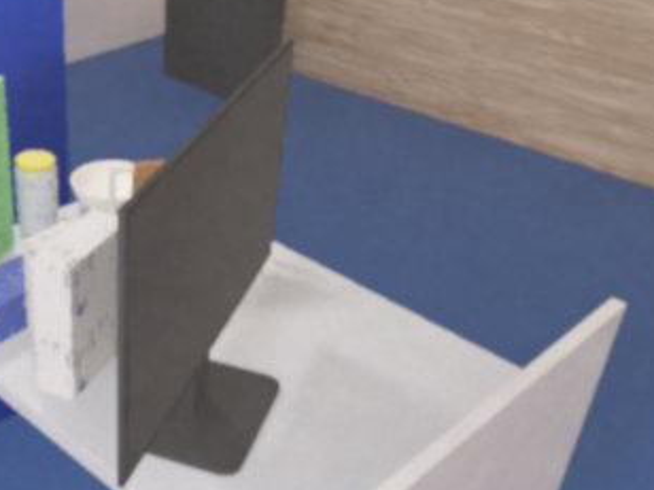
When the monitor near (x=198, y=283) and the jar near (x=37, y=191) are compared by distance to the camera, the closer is the monitor.
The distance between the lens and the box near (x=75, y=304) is 4 ft.
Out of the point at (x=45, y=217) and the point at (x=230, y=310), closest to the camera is the point at (x=230, y=310).
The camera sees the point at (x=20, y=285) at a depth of 4 ft.
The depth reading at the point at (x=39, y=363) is 4 ft.
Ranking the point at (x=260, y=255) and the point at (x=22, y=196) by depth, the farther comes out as the point at (x=22, y=196).
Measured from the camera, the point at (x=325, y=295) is 5 ft away.
